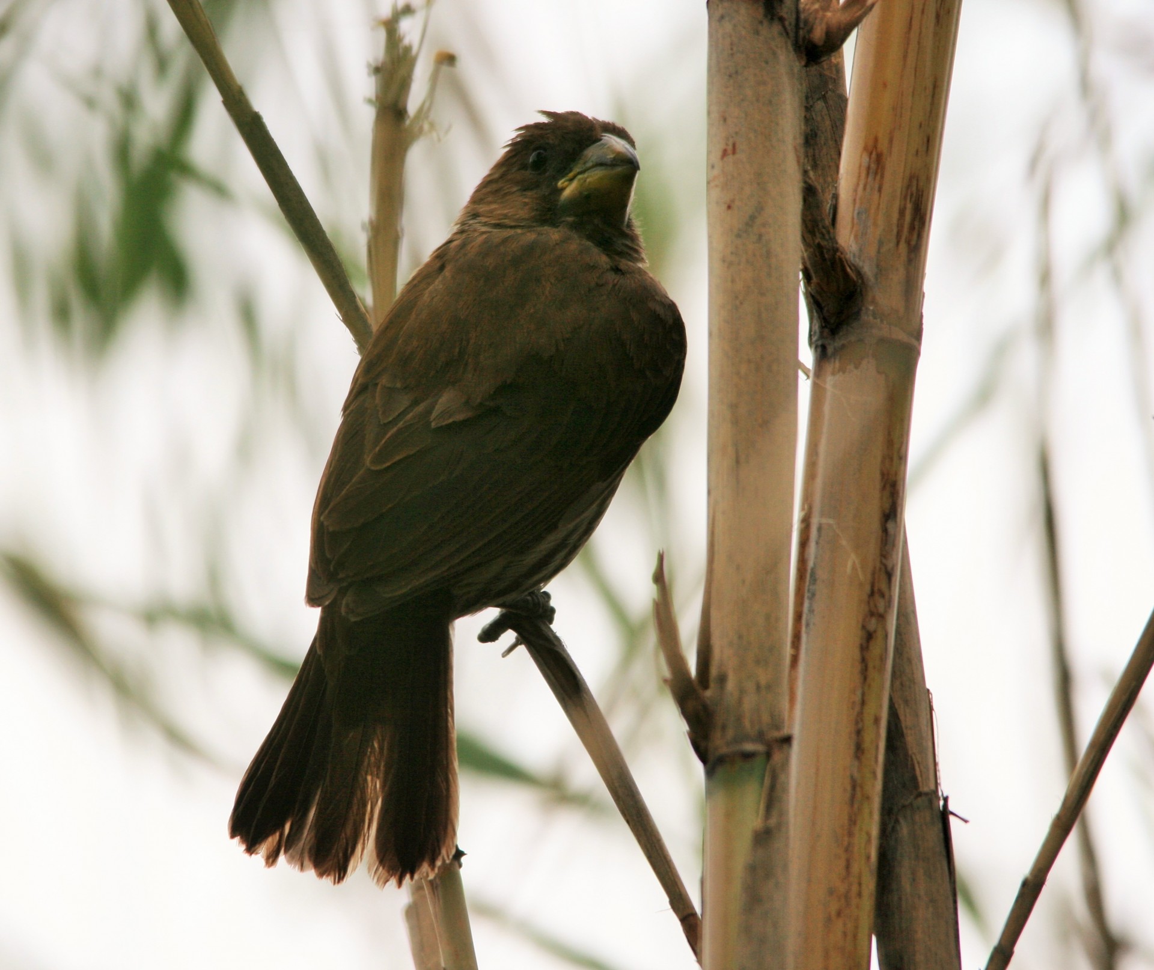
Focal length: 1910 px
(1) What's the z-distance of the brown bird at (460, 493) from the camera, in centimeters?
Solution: about 39.7 centimeters
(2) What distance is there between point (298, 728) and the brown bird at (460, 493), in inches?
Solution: about 2.4 inches
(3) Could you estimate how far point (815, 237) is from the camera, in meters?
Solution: about 0.269 meters
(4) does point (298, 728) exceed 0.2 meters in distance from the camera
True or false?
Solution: true
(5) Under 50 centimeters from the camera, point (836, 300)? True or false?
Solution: true
